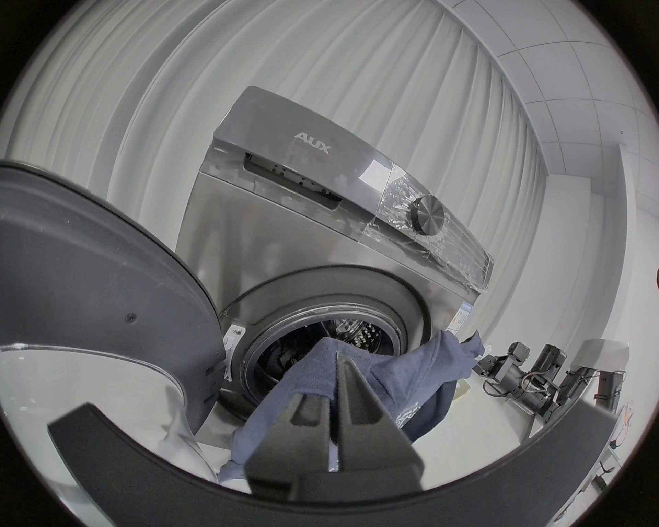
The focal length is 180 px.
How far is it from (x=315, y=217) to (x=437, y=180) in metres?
0.967

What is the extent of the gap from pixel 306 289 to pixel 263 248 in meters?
0.083

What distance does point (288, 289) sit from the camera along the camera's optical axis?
24.2cm

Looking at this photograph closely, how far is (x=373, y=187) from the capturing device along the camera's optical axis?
0.702 ft

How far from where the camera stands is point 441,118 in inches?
28.66

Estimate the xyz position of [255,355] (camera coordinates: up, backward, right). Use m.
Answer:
(-0.153, -0.258, -0.119)

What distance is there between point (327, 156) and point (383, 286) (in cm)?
20.7

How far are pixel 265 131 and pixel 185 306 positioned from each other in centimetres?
19.3

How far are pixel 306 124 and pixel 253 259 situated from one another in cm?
17.6

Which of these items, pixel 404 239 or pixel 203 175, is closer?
pixel 203 175

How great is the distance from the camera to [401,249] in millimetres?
255

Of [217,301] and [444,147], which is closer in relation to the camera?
[217,301]

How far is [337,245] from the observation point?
0.232m

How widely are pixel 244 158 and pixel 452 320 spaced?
0.506m

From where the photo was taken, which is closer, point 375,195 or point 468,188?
point 375,195

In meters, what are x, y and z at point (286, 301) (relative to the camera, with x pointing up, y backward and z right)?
(-0.056, -0.248, -0.060)

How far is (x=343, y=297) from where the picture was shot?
0.270 metres

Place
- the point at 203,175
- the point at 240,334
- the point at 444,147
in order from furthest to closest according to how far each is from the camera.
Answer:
the point at 444,147, the point at 240,334, the point at 203,175

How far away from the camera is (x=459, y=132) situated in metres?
0.773

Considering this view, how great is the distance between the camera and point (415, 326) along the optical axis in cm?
33.3

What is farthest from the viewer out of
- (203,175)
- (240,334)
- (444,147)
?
(444,147)

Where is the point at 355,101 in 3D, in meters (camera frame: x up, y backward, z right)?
(0.721, -0.622, 0.118)

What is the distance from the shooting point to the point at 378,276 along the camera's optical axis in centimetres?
26.9
